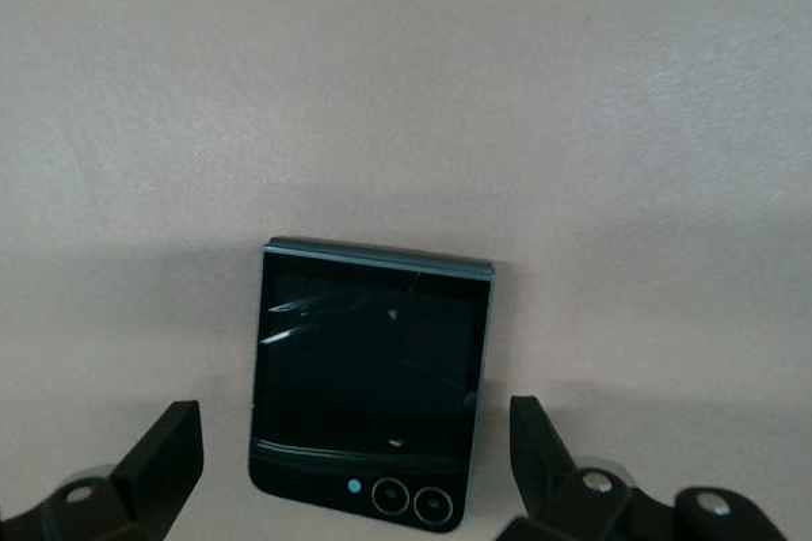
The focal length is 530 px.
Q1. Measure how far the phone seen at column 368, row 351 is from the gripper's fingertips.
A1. 23 mm.

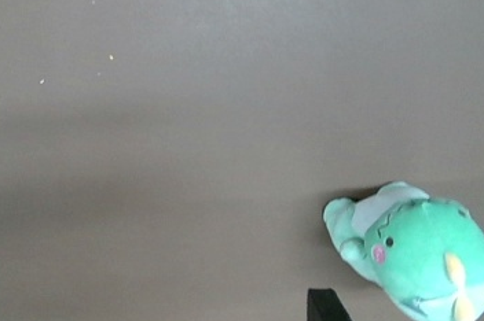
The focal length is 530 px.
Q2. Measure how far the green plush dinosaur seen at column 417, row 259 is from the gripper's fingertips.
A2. 348 mm.

